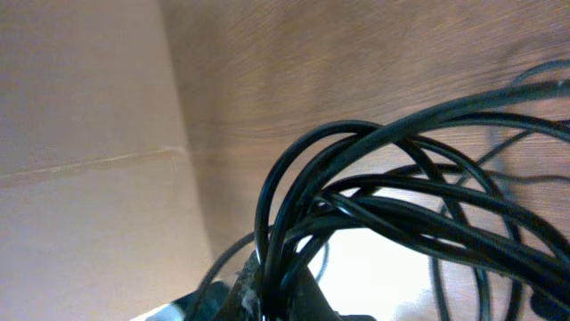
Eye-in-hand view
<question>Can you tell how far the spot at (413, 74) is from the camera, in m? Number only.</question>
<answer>0.271</answer>
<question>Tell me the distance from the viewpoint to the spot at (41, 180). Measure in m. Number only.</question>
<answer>0.632</answer>
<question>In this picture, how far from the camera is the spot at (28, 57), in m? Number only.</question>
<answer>0.625</answer>
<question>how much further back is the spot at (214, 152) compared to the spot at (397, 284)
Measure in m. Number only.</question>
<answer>0.350</answer>
